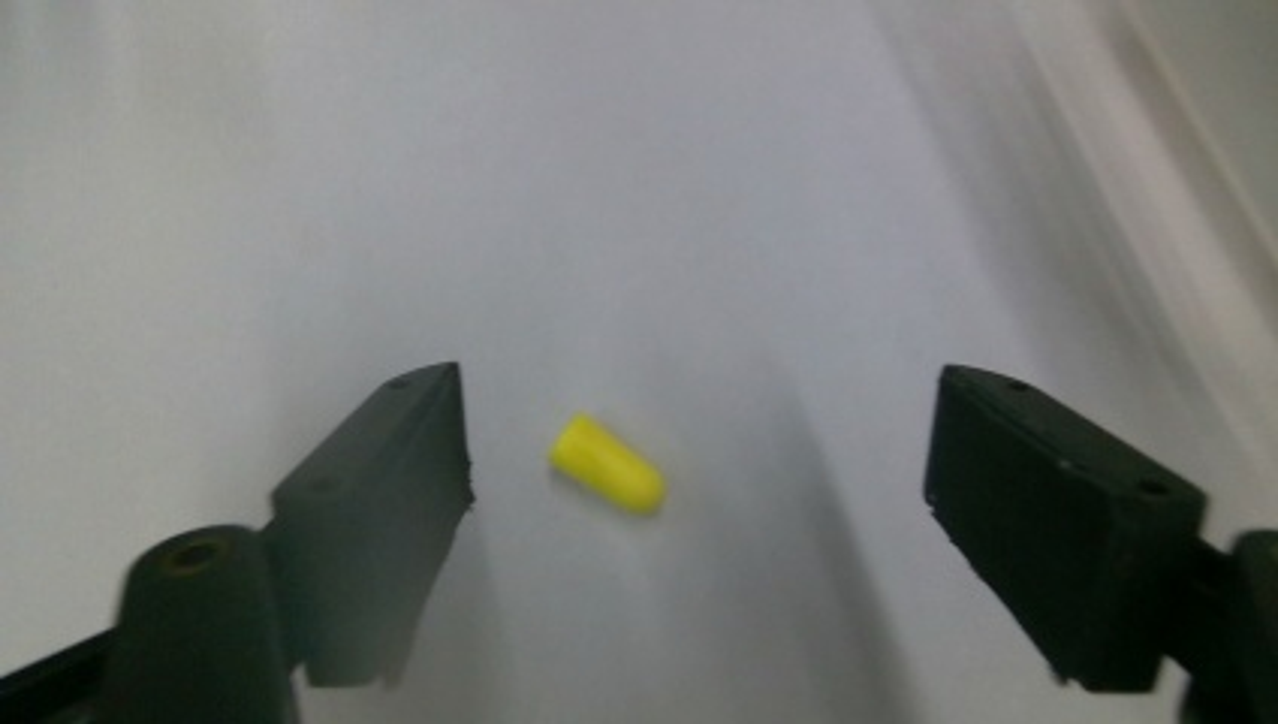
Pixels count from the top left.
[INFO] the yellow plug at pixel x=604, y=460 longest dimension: 2.5 cm
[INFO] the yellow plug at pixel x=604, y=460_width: 1.2 cm
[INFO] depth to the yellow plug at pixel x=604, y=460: 13.6 cm
